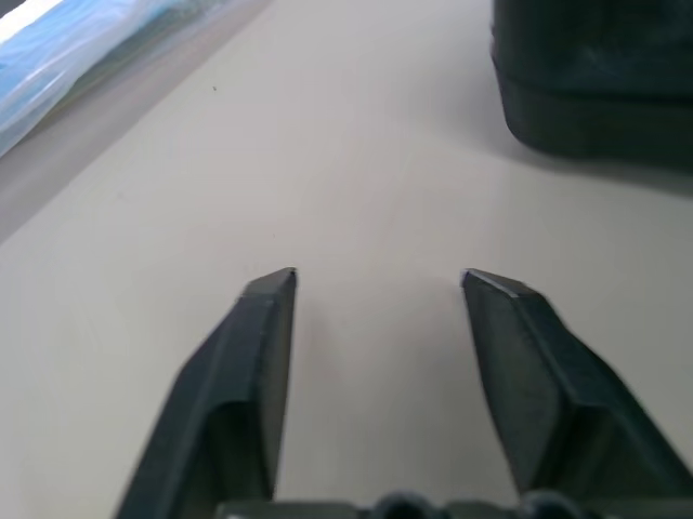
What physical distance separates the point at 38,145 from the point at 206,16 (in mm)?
146

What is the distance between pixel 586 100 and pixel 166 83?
24.0 centimetres

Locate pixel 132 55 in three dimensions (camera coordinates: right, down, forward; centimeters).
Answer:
(-14.6, -14.0, 29.0)

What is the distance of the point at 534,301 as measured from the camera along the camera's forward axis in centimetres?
7.5

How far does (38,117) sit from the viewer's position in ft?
0.87

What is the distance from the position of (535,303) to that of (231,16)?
302 mm

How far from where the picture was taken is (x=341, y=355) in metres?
0.09

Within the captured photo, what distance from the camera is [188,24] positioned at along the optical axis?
0.30 m

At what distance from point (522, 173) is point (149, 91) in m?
0.24

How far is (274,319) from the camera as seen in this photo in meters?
0.07

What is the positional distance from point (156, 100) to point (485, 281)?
24.1 cm

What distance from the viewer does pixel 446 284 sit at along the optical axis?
101mm

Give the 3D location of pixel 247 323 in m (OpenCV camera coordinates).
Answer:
(-0.016, 0.010, 0.070)

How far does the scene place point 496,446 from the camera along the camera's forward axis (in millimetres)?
75

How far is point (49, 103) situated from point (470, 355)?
30.4cm

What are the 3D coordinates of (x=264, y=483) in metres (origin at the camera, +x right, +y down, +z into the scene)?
(-0.013, 0.036, 0.068)

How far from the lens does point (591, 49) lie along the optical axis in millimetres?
118

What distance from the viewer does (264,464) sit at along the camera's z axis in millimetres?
67
